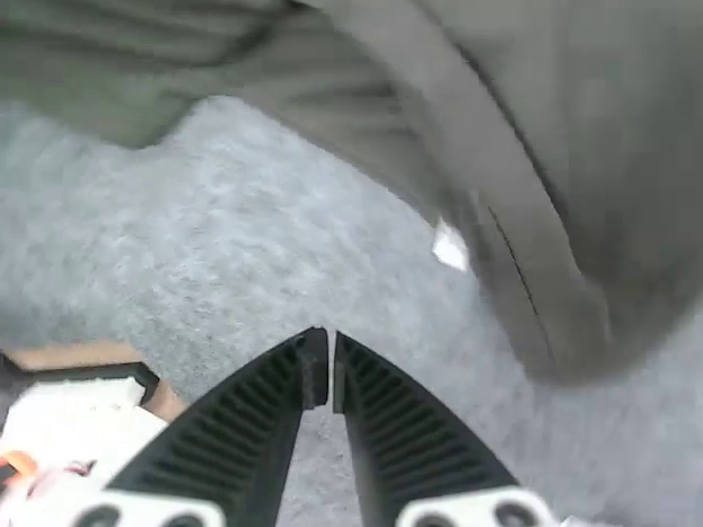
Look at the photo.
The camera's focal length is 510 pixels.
**What's the camera depth reading for pixel (516, 316)? Measure in centimetres.**
Approximately 23.7 cm

**Straight-line distance, pixel (96, 295) to pixel (340, 252)? Measure in centimetres.**
Approximately 11.2 cm

**What's the camera's distance to the small white tag near (448, 247)? Measure in centimetres.**
Approximately 22.3 cm

**How far back from the lens is the dark shirt near (578, 125)? Measure in centimetres.**
Approximately 20.1 cm

**Report the depth value at pixel (416, 16). Measure in centimetres.**
Approximately 18.6 cm

**Could you tell me how far apart the small white tag near (448, 247) and the dark shirt near (578, 125) really are? Measure in centimetres.**
Approximately 7.1 cm

